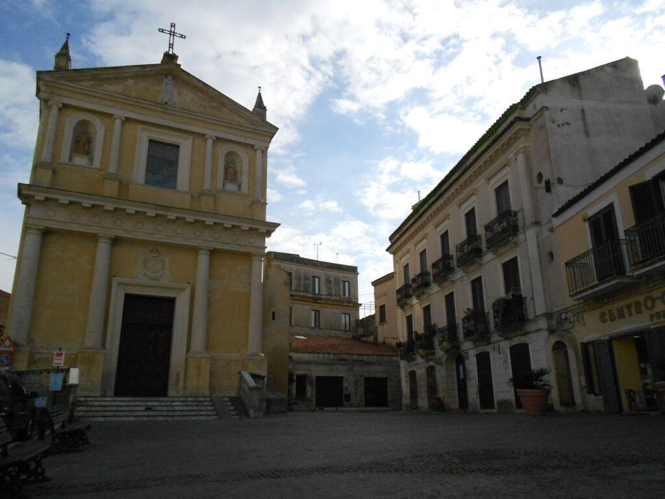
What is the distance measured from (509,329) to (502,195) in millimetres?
5464

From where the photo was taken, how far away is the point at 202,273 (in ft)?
69.6

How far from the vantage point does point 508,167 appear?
65.3 feet

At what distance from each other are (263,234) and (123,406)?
30.5 ft

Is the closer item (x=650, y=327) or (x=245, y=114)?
(x=650, y=327)

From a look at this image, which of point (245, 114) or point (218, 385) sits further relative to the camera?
point (245, 114)

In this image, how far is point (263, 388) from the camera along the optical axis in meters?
19.2

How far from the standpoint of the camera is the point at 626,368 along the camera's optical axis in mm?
13906

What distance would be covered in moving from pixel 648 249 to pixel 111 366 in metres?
17.7

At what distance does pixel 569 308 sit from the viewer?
52.9 ft

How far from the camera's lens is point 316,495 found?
4.59 meters

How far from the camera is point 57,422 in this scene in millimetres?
12891

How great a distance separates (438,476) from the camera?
5.25 meters

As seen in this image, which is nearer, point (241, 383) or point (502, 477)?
point (502, 477)

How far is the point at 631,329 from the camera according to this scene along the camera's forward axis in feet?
43.5

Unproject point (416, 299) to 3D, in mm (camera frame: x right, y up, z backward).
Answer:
(4661, -2790, -28484)

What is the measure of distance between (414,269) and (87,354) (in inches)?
683

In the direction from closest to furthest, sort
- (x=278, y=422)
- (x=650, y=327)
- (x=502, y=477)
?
(x=502, y=477) < (x=650, y=327) < (x=278, y=422)

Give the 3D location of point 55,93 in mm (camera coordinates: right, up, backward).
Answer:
(-11125, 6273, -20641)

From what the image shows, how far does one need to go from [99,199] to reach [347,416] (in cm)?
1273

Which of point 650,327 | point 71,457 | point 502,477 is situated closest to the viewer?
point 502,477

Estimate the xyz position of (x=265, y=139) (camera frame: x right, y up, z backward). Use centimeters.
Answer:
(-320, 528, -2467)

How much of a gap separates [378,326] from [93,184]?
2765 cm
